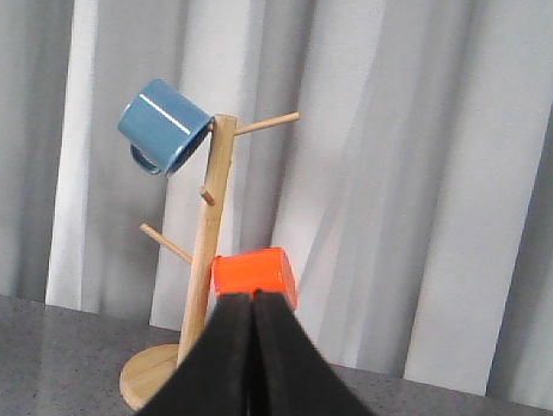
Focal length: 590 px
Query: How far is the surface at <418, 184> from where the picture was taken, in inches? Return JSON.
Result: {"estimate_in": 26.6}
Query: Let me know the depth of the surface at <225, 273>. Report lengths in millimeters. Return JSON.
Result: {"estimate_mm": 565}
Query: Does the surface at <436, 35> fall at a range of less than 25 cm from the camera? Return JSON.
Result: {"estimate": false}
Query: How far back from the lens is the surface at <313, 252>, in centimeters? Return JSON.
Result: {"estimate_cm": 67.9}
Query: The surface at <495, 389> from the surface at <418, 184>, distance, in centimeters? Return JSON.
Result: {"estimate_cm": 26.6}
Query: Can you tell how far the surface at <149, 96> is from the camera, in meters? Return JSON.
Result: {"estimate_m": 0.534}
